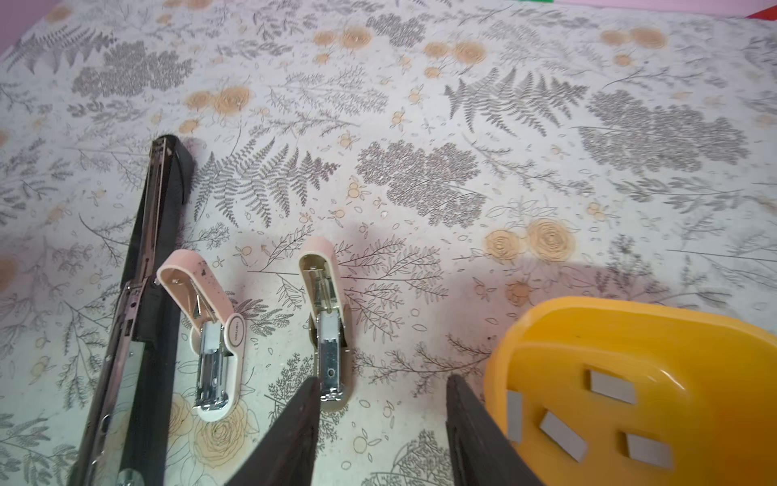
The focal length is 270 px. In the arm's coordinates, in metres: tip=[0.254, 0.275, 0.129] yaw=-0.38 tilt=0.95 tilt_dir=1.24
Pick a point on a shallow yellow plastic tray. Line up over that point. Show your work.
Shallow yellow plastic tray: at (697, 361)
Where the gripper would land: (391, 390)
Offset right in the picture ≈ 0.188 m
Offset up in the picture ≈ 0.013 m
Picture right, in the arm's axes = (cos(yaw), sin(yaw)) = (cos(-0.38), sin(-0.38)) = (0.929, -0.371)
Picture up, in the arm's axes = (-sin(yaw), cos(yaw)) = (0.371, 0.929)
Move = offset right × picture right + offset up × picture up = 0.188 × (0.929, -0.371) + 0.013 × (0.371, 0.929) = (0.179, -0.058) m
Target = tip + move = (0.254, 0.275) + (0.179, -0.058) = (0.433, 0.217) m
Distance to move = √(0.179² + (-0.058)²) = 0.188 m
Lined up before the move (within 0.02 m)? 0.188 ≥ 0.02, so no
